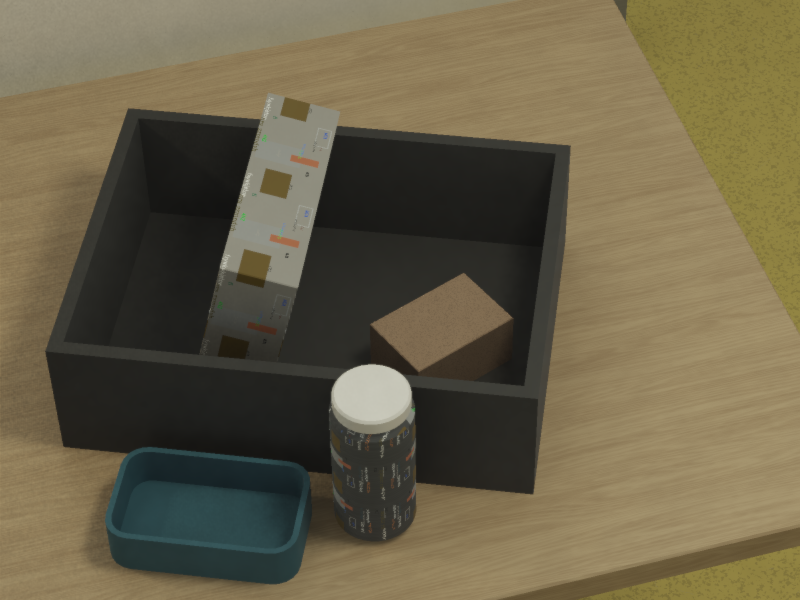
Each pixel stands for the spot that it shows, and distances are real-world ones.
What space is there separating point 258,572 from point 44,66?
0.689 metres

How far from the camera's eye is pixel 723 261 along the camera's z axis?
2013 mm

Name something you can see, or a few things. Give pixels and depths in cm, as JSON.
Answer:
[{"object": "tray", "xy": [209, 515], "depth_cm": 181.3}]

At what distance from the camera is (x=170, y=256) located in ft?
6.636

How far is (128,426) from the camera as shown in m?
1.838

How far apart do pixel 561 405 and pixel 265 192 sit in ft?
1.033

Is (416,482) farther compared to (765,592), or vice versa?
(765,592)

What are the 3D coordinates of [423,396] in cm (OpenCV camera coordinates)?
(1.9, 7.7, 175.8)

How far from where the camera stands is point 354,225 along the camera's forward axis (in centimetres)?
203.9

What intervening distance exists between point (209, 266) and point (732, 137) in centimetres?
164.1

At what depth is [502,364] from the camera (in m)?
1.925

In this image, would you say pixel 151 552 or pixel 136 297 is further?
pixel 136 297

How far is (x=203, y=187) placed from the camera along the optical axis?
203.0 cm

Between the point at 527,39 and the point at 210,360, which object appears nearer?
the point at 210,360

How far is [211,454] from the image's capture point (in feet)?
5.937

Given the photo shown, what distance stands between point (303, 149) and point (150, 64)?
430mm

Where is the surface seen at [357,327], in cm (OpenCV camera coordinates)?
(-3.8, 2.4, 195.8)

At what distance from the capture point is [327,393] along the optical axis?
1772 millimetres
